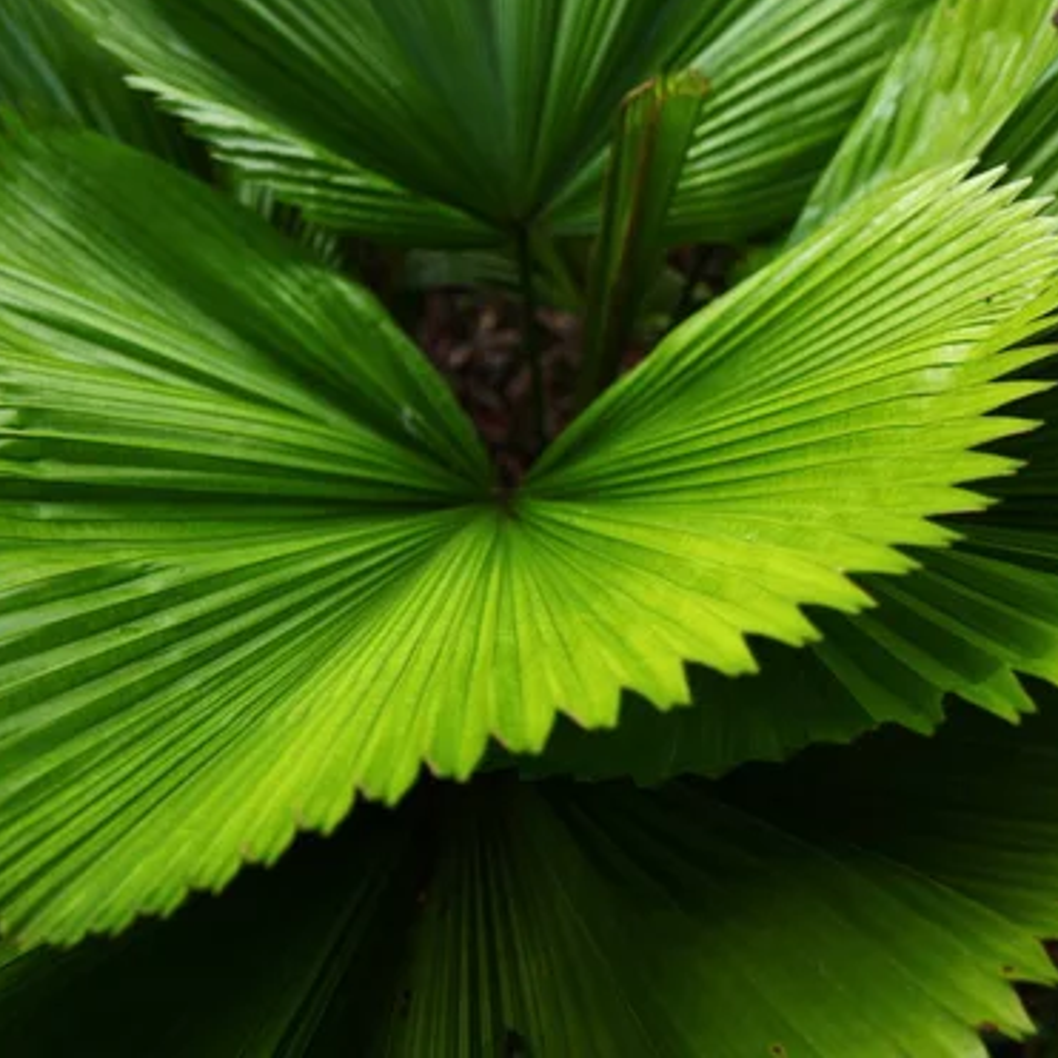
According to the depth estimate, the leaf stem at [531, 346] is 104.4 cm from the camera.
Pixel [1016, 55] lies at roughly 85.2 cm from the camera.
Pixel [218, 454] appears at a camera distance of 79.2 cm.
